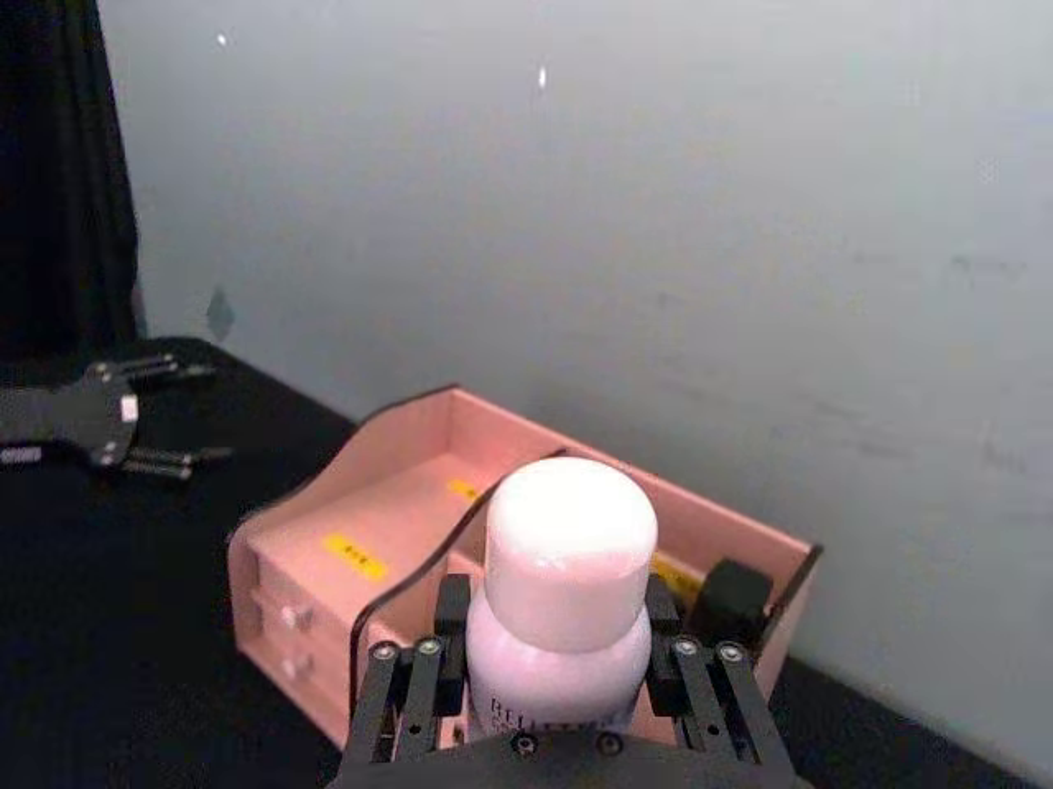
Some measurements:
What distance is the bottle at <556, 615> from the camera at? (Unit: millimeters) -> The camera sees the bottle at <556, 615> at a depth of 119 millimeters.
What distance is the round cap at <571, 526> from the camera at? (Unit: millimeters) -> The camera sees the round cap at <571, 526> at a depth of 117 millimeters.
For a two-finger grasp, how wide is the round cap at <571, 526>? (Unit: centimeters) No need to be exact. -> The breadth of the round cap at <571, 526> is about 3 centimeters.
